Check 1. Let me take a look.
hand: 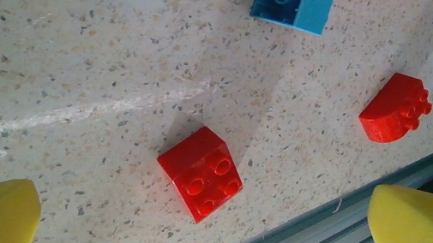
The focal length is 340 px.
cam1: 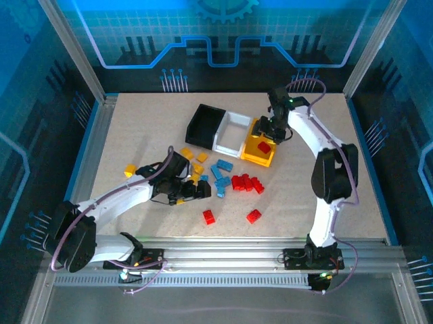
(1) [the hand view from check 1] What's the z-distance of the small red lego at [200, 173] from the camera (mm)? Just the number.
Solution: 161
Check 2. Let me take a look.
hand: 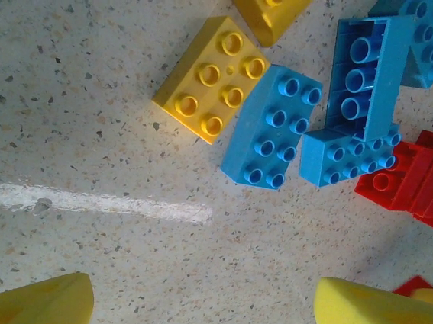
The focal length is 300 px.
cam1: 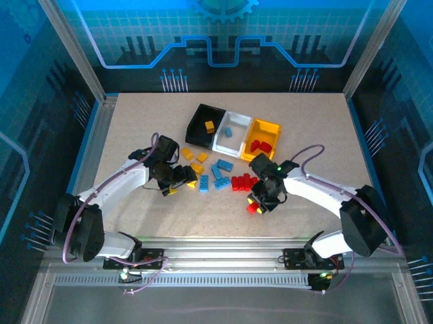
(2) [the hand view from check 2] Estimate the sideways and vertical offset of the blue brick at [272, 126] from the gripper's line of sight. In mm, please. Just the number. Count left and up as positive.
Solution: [-35, 30]
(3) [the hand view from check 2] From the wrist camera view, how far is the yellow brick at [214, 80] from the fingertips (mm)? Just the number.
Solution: 87
